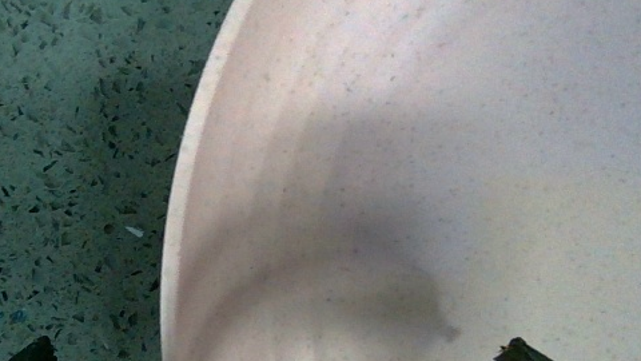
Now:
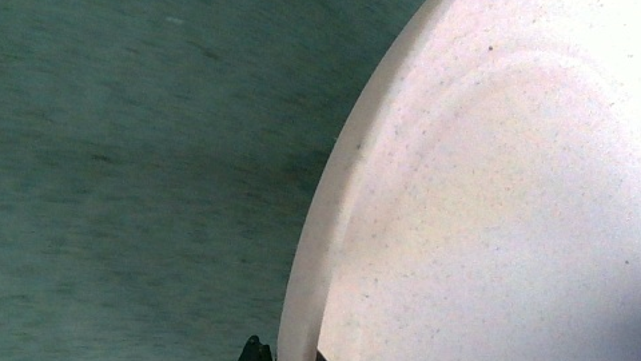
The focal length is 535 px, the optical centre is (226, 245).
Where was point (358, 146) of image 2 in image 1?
moved
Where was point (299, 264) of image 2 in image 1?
moved
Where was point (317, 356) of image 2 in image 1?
on the gripper
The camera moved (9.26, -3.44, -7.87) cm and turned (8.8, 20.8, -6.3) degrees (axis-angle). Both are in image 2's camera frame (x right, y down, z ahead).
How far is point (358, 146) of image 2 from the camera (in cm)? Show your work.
In image 1: it moved, so can't triangulate
Estimated depth ≈ 8.1 cm
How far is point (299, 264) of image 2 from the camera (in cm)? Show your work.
In image 1: it moved, so can't triangulate
Estimated depth ≈ 8.6 cm
